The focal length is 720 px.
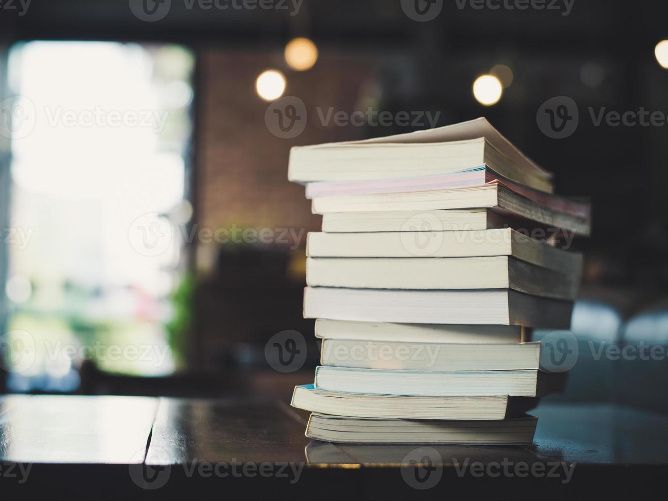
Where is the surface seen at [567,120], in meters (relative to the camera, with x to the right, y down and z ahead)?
(1.91, -1.06, 5.89)

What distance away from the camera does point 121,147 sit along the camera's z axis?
6131mm

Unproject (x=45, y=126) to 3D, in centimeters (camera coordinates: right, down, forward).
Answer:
(-239, -103, 590)

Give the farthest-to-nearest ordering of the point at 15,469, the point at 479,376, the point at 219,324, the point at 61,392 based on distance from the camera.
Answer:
the point at 219,324 → the point at 61,392 → the point at 479,376 → the point at 15,469

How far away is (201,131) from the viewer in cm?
618

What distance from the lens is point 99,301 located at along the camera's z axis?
5.95 metres

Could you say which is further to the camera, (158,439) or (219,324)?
(219,324)

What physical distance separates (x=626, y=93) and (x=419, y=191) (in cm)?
601

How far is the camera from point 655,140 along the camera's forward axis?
606 centimetres

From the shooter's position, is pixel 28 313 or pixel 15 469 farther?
pixel 28 313

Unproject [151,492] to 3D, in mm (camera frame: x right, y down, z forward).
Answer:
(-158, 210, 618)

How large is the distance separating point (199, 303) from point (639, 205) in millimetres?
3588

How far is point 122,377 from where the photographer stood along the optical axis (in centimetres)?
231

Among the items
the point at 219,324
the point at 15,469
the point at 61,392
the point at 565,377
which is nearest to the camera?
the point at 15,469

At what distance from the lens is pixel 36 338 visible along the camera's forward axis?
5815mm

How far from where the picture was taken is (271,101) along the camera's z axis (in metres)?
6.23

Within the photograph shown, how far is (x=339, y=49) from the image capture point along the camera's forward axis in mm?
6232

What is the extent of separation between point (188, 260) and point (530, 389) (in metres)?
5.61

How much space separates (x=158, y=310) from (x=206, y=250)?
0.66 m

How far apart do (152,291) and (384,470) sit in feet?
18.5

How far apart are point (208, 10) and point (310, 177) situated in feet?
18.5

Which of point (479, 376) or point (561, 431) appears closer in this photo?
point (479, 376)

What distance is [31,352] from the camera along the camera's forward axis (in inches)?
227
